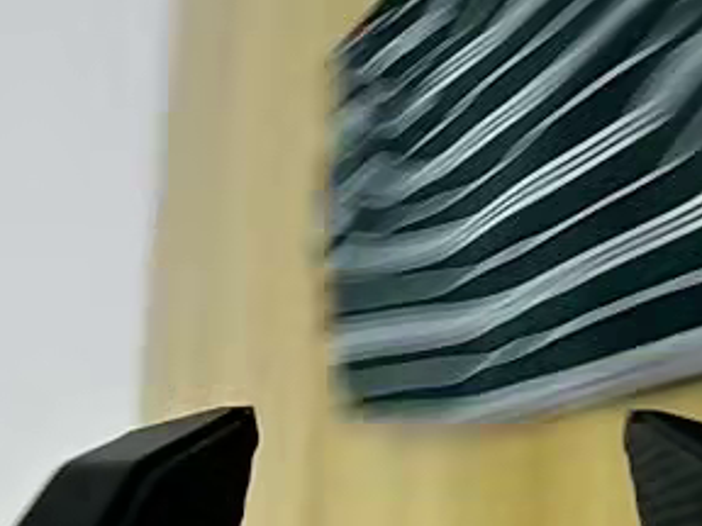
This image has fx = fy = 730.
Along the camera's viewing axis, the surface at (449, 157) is 31 cm out.
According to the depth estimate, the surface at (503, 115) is 28 cm from the camera.
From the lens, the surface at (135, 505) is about 7 cm away.
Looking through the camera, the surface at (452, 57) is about 32 cm away.
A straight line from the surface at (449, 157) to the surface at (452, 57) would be 4 cm long.
